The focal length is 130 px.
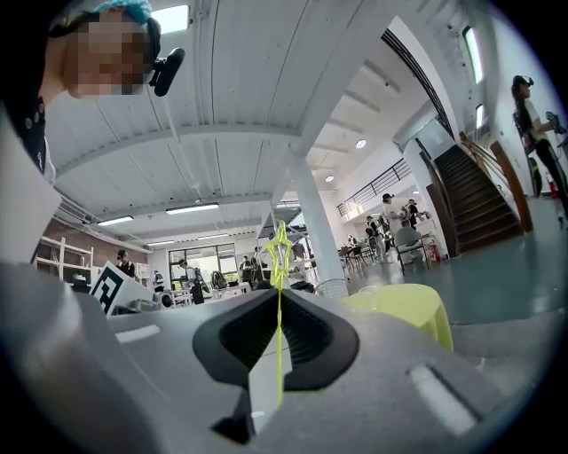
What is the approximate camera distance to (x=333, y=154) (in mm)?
6926

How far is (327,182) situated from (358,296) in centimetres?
811.1

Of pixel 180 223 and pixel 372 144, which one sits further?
pixel 372 144

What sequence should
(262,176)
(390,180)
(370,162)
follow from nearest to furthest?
(262,176) < (390,180) < (370,162)

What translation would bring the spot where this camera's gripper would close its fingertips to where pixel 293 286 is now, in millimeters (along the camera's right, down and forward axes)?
(154, 770, 1558)

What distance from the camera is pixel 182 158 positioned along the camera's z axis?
1691mm

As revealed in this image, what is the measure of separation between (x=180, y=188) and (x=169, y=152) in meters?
0.977

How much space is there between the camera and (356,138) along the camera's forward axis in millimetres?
5955

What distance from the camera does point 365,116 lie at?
468.2cm

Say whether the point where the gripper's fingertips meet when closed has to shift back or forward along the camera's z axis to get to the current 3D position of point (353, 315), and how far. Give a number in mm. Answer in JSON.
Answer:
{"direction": "back", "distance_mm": 36}

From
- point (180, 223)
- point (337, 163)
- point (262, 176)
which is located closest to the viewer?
point (262, 176)

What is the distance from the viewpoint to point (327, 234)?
1.686 meters

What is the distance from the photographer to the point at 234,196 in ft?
10.432

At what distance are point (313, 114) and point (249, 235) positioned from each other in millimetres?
4457

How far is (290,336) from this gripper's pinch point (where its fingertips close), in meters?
0.042

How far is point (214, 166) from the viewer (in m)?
2.087

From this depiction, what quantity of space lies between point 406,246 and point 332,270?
5.347 ft

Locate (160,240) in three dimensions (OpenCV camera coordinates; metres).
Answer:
(-4.565, 0.614, 3.980)

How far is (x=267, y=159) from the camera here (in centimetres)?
227.6

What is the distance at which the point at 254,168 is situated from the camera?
2424mm

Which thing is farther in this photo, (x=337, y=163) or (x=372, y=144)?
(x=337, y=163)

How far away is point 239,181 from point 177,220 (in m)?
2.557

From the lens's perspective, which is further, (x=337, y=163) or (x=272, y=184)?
(x=337, y=163)

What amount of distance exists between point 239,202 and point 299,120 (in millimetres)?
2248

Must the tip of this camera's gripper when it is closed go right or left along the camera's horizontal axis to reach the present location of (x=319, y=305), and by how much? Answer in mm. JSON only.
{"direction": "right", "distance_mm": 32}

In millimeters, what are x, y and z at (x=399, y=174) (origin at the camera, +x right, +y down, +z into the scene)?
(5263, -2248, 4646)

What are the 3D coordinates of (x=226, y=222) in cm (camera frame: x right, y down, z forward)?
(-196.4, -8.1, 455.3)
